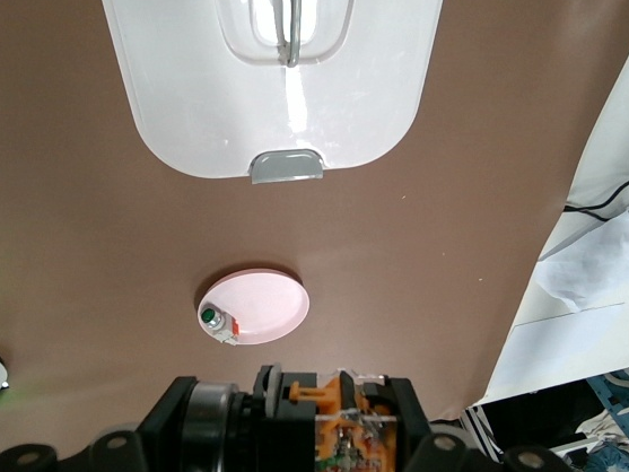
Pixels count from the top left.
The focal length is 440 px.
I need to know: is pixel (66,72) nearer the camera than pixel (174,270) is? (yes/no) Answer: yes
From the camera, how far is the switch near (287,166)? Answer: 385 mm
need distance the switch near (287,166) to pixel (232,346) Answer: 503 mm
